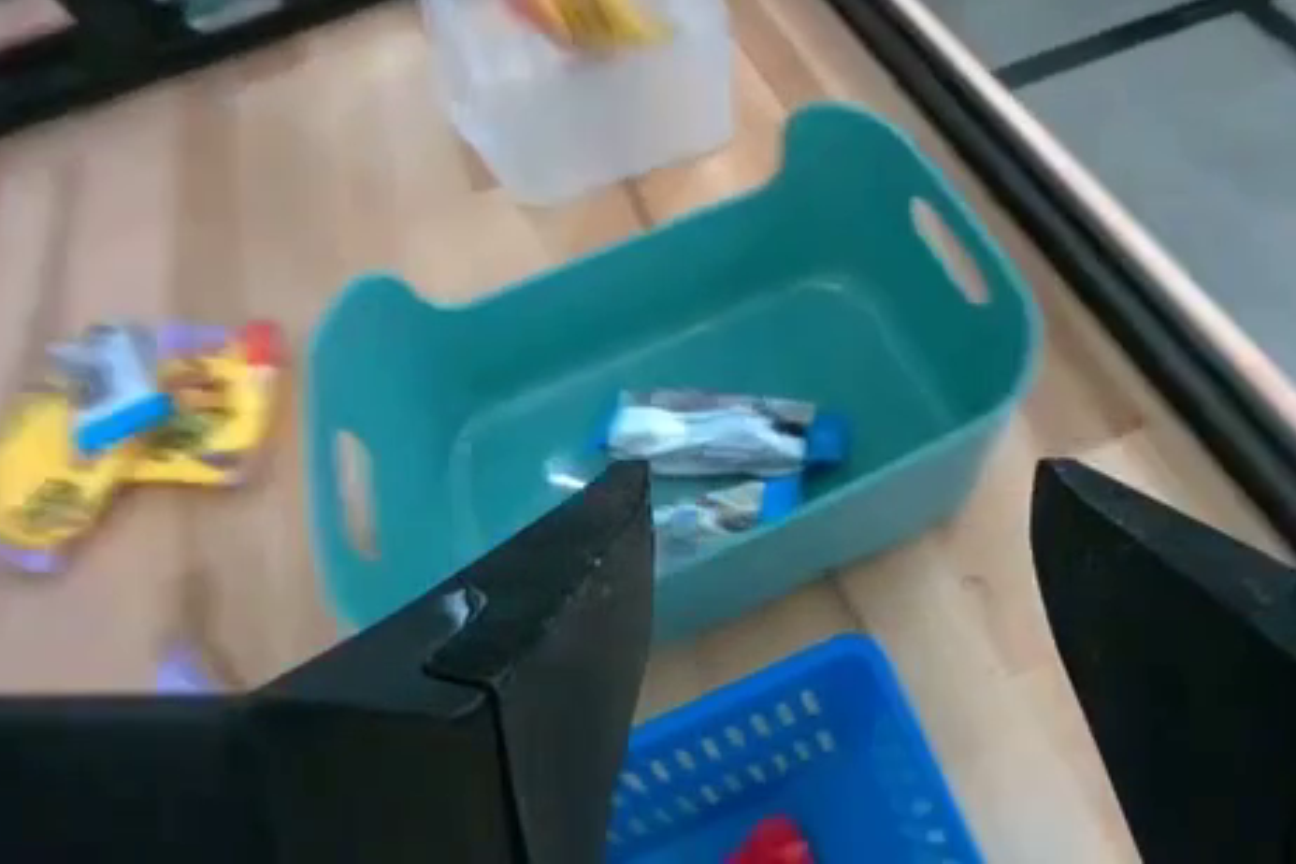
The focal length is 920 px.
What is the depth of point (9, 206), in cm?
48.6
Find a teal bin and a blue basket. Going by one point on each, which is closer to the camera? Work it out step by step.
Teal bin: at (789, 298), depth ≈ 36.2 cm
Blue basket: at (795, 747), depth ≈ 25.0 cm
Compare the depths: 25.0 < 36.2
Closer to the camera: blue basket
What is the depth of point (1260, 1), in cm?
172.8
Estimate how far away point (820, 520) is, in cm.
23.7
